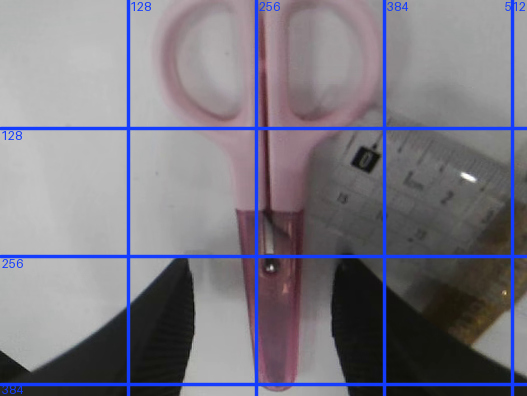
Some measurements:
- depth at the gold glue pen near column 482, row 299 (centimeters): 10.5
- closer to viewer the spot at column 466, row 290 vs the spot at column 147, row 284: spot at column 466, row 290
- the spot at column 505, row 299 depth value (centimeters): 10.2
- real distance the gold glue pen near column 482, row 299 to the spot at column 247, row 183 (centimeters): 6.8
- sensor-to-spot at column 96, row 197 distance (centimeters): 12.2
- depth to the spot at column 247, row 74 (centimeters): 9.6
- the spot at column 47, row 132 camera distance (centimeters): 11.5
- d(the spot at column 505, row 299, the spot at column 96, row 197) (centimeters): 11.6
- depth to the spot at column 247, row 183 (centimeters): 10.9
